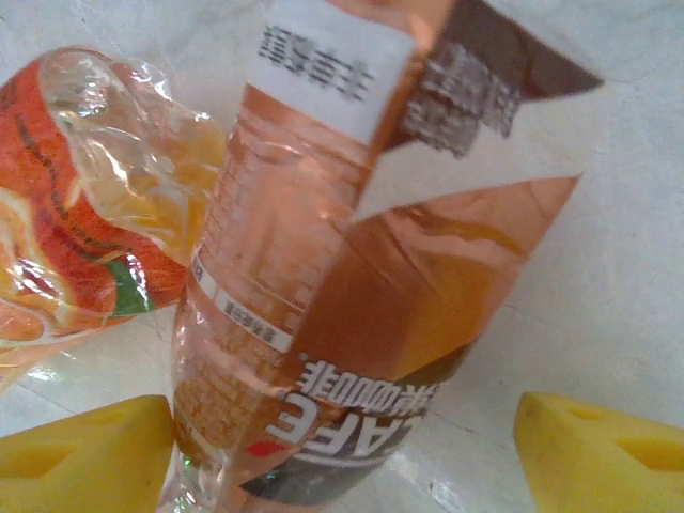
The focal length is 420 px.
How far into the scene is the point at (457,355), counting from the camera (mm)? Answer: 73 mm
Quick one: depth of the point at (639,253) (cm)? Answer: 9.4 cm
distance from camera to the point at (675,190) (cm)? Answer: 9.2 cm
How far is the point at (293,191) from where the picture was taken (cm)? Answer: 6.0 cm
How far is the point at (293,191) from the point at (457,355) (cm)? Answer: 4.0 cm
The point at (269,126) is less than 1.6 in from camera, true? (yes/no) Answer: no
